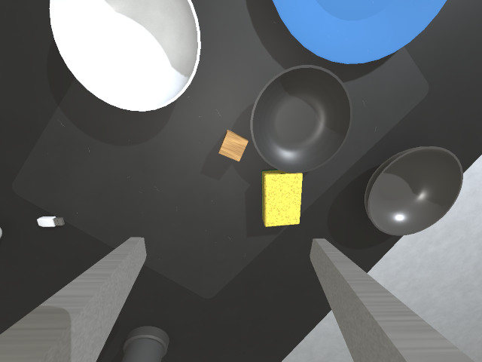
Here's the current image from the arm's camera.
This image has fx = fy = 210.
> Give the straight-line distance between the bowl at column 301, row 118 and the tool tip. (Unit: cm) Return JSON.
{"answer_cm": 26.0}
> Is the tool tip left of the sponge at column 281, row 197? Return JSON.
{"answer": true}
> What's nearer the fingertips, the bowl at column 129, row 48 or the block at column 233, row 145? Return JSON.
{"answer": "block"}
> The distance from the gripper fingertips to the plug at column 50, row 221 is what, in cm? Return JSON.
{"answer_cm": 37.7}
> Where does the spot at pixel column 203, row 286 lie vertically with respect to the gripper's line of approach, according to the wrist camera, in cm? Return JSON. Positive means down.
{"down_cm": 27.4}
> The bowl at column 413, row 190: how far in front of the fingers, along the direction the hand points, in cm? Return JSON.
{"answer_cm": 24.4}
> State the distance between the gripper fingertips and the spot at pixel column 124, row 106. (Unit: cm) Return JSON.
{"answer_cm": 23.5}
